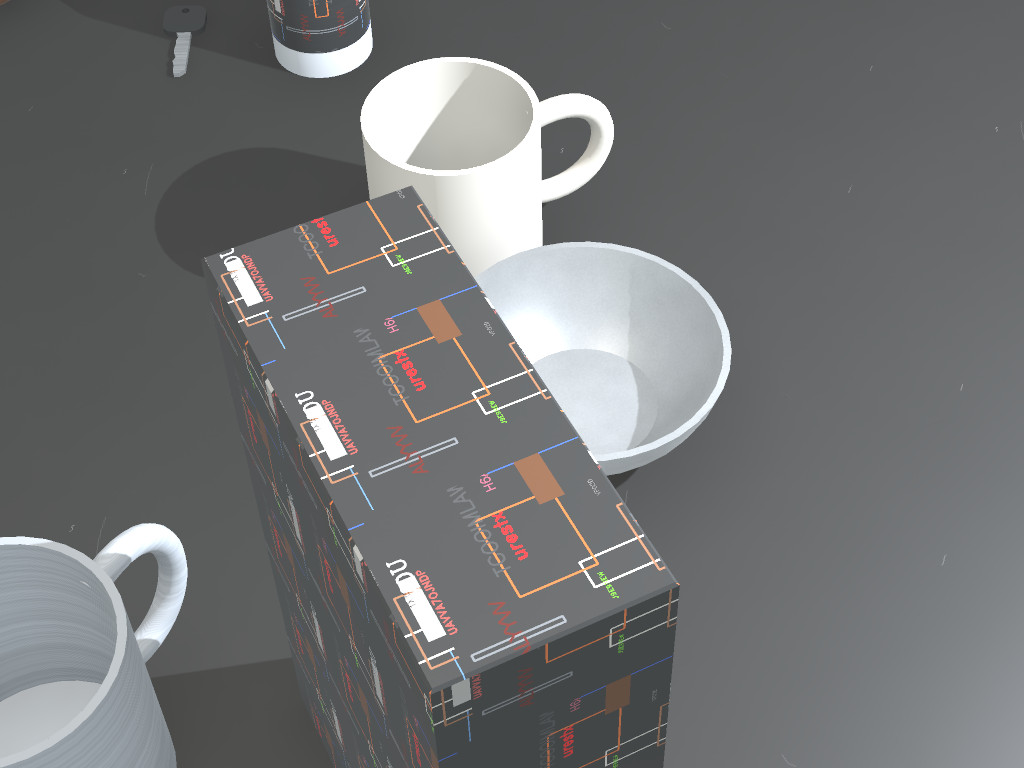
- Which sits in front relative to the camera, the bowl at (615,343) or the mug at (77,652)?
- the mug
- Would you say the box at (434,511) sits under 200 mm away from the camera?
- no
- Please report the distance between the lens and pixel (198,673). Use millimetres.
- 620 mm
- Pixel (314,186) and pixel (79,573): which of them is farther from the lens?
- pixel (314,186)
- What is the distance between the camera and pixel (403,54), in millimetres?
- 846 mm
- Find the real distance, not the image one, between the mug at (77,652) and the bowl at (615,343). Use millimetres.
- 250 mm
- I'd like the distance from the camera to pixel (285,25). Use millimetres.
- 816 mm
